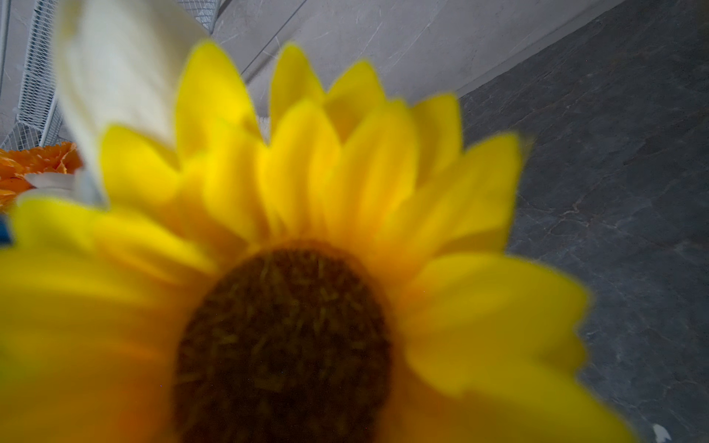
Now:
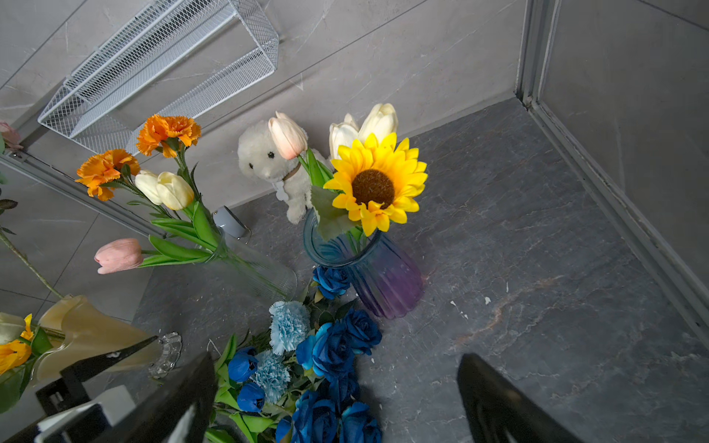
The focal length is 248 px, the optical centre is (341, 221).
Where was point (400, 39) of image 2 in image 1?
out of view
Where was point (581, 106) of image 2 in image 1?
out of view
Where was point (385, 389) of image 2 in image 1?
out of view
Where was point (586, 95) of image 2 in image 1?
out of view
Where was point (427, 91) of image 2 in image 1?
[481, 15]
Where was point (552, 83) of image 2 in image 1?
out of view
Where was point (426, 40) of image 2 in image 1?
out of view
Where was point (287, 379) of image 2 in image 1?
out of view
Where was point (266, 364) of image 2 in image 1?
out of view
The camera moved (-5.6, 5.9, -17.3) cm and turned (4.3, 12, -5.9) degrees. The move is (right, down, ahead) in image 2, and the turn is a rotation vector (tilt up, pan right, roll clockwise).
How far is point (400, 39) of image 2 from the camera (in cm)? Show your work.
Match in image 1: out of view, so can't triangulate
Depth by eye: about 47.6 cm
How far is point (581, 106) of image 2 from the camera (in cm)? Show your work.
Match in image 1: out of view, so can't triangulate
Depth by eye: about 42.6 cm
